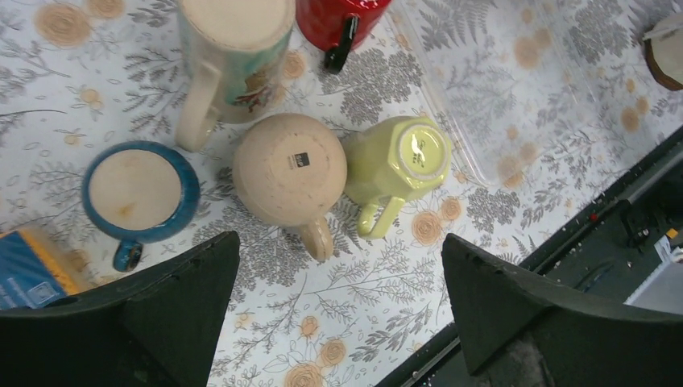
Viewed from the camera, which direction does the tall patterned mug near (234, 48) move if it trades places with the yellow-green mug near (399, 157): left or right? right
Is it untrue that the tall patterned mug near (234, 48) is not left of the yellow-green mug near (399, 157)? yes
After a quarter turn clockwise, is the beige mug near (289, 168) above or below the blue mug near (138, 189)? below
